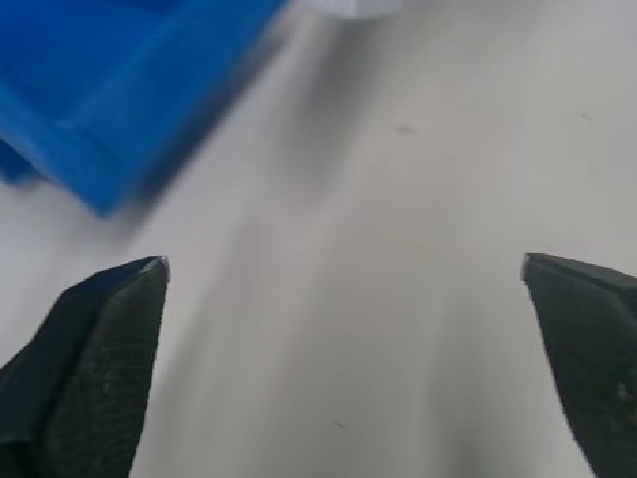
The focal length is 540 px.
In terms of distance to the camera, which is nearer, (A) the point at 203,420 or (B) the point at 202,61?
(A) the point at 203,420

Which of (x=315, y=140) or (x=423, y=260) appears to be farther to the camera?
(x=315, y=140)

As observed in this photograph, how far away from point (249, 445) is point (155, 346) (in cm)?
7.2

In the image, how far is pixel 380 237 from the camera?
0.606ft

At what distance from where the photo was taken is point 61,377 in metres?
0.062

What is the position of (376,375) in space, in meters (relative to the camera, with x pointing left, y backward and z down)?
(-0.017, -0.160, 0.040)

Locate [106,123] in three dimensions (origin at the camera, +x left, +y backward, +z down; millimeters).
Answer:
(68, -169, -37)

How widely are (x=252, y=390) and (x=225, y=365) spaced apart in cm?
1.2

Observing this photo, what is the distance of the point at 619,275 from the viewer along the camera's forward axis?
85 millimetres

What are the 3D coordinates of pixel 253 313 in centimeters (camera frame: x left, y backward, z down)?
(2.1, -17.5, 2.4)

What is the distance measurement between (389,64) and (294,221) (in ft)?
0.284

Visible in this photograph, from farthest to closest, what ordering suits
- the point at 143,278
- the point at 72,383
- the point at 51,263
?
1. the point at 51,263
2. the point at 143,278
3. the point at 72,383

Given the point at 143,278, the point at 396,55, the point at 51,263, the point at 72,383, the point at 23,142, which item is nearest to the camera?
the point at 72,383

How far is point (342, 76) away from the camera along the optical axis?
0.746 feet

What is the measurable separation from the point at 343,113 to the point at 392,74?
0.097 feet

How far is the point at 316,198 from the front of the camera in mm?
196

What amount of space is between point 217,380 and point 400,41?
16.3 centimetres

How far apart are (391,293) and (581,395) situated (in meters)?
0.090

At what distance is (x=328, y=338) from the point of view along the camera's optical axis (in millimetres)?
168

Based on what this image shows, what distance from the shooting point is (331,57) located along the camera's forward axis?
0.768ft

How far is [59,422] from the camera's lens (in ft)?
0.196

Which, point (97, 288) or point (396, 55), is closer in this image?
point (97, 288)

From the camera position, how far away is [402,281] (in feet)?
0.573
